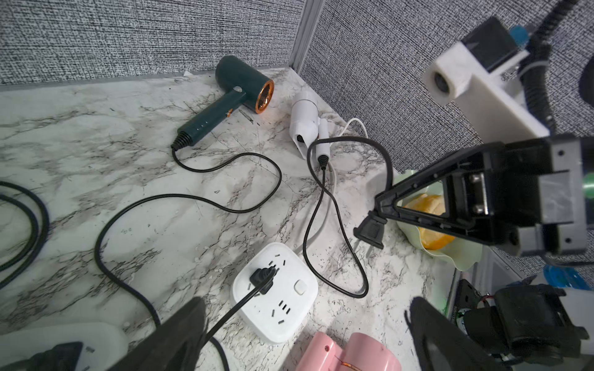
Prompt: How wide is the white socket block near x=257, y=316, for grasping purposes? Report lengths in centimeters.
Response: 9.5

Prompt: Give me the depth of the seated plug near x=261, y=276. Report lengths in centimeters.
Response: 24.0

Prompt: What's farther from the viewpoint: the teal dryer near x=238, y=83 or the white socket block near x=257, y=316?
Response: teal dryer

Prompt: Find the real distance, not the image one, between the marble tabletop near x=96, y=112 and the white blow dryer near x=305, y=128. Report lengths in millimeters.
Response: 341

